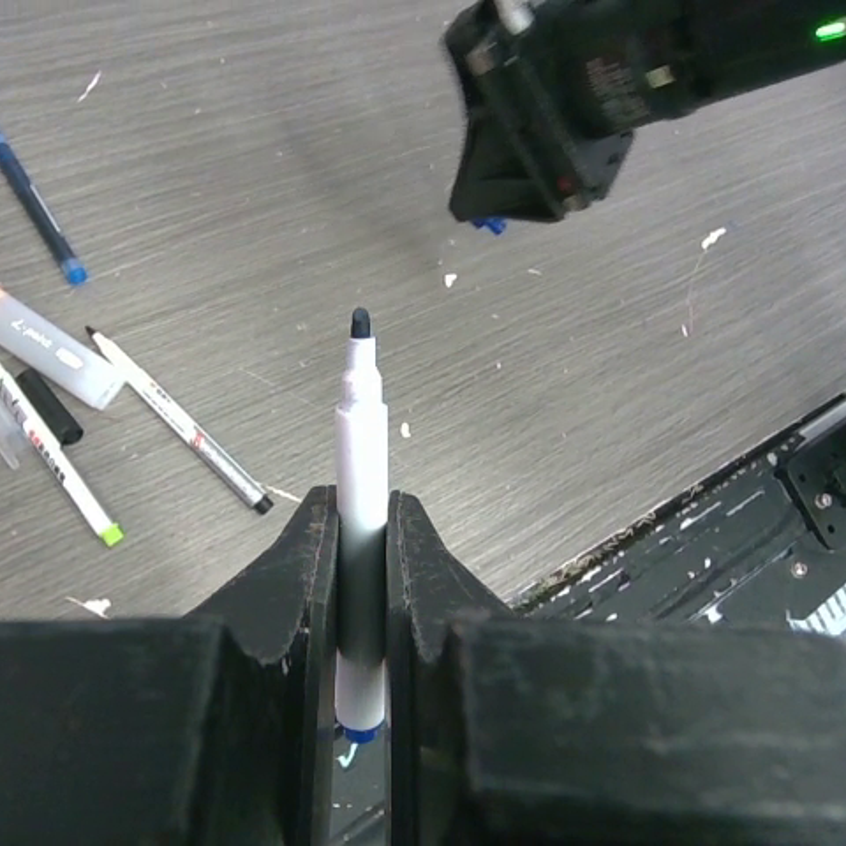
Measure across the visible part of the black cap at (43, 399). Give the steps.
True size ≈ 4.3 cm
Opposite edges: (23, 372), (75, 441)
Apparent size = √((75 − 23)² + (441 − 372)²) = 86 px
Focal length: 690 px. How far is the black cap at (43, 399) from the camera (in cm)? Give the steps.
Depth = focal length × true size ÷ apparent size = 690 × 4.3 ÷ 86 = 34.5 cm
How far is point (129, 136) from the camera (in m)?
0.395
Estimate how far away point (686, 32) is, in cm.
24.3
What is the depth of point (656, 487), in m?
0.453
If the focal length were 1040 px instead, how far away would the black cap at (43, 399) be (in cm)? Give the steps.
Depth = focal length × true size ÷ apparent size = 1040 × 4.3 ÷ 86 = 52.0 cm
